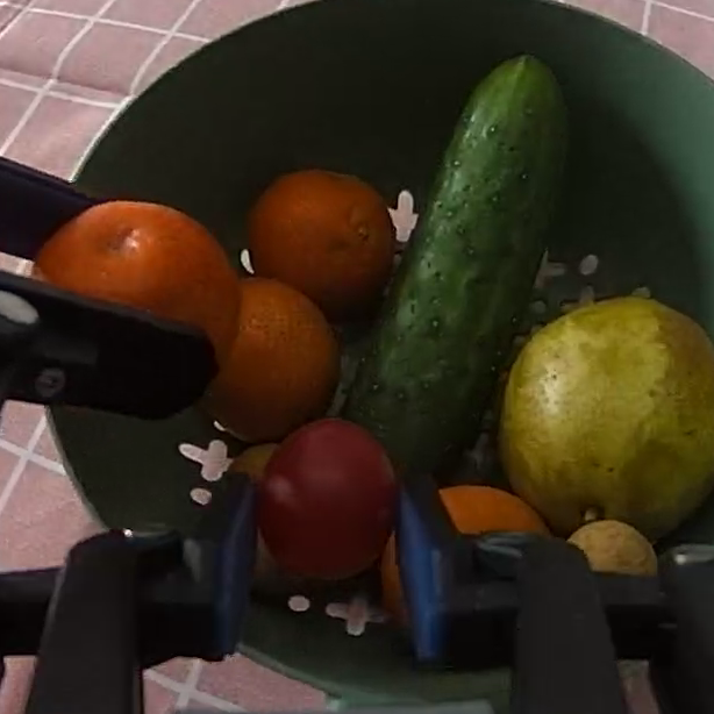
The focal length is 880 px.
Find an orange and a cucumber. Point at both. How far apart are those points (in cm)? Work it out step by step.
Orange: at (280, 373), depth ~ 22.3 cm
Cucumber: at (455, 309), depth ~ 22.3 cm
Gap in the image plane ~ 4.8 cm
Depth gap = 22.3 - 22.3 = 0.0 cm
Straight-line distance = sqrt(gap in the image plane**2 + depth gap**2) = sqrt(4.8**2 + 0.0**2) = 4.8 cm
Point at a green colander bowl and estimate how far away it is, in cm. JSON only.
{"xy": [680, 200], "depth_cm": 23.9}
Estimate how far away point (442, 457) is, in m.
0.218
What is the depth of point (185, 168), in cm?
24.2
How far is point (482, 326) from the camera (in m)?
0.223
